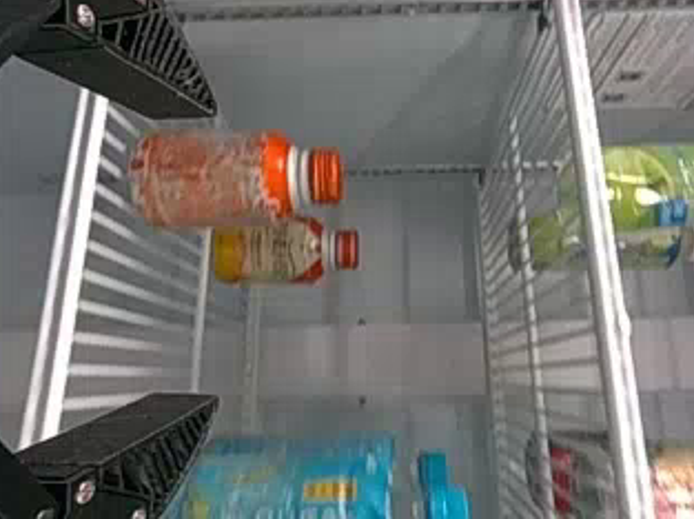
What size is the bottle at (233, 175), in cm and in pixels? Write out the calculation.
Physical size ~ 13.1 cm
Edge pixels: (132, 181), (340, 170)
Apparent size = sqrt((340 - 132)**2 + (181 - 170)**2) = 208 px
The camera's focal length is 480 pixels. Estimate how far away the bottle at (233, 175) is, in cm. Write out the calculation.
Depth = focal length * physical size / apparent size = 480 * 13.1 / 208 = 30.2 cm
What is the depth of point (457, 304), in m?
0.60
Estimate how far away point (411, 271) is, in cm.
60.8
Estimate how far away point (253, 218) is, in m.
0.31
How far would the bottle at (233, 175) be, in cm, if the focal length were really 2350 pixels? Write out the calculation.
Depth = focal length * physical size / apparent size = 2350 * 13.1 / 208 = 148.0 cm
